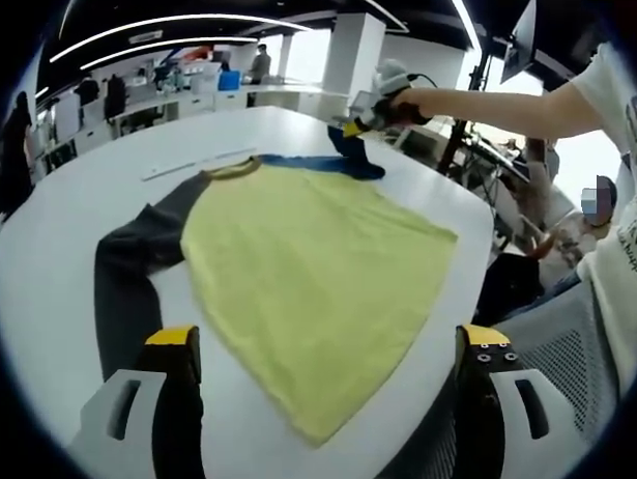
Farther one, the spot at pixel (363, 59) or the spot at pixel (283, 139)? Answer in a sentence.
That would be the spot at pixel (363, 59).
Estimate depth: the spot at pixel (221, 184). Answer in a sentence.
It's roughly 35.5 cm from the lens.
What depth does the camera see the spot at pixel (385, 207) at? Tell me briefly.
Somewhere near 37.3 cm.
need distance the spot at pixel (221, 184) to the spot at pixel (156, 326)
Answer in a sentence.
It comes to 26.8 cm.
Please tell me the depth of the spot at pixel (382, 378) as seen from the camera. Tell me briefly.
Estimated at 16.2 cm.
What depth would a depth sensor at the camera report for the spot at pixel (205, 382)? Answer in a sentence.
The camera is 13.7 cm from the spot at pixel (205, 382).
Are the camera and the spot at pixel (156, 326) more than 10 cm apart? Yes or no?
yes
